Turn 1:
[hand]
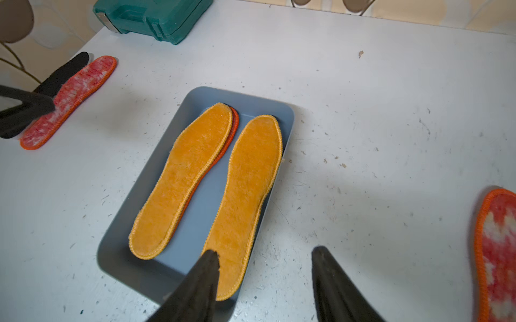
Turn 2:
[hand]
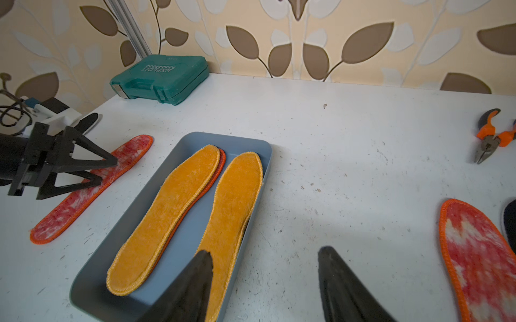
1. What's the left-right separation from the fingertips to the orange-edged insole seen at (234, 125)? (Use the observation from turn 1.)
left: 49 mm
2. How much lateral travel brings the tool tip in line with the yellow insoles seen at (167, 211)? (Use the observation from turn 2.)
left: 152 mm
